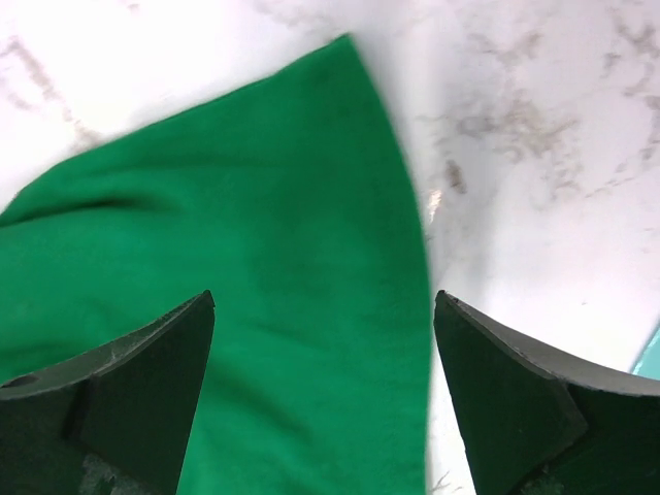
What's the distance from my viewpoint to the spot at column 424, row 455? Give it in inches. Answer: 7.4 in.
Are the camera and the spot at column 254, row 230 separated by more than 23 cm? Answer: No.
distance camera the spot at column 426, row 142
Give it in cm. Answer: 15.1 cm.
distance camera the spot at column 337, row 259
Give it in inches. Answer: 6.6 in.
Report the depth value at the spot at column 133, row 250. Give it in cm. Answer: 17.4 cm.
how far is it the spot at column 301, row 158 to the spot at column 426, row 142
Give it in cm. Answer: 4.8 cm.
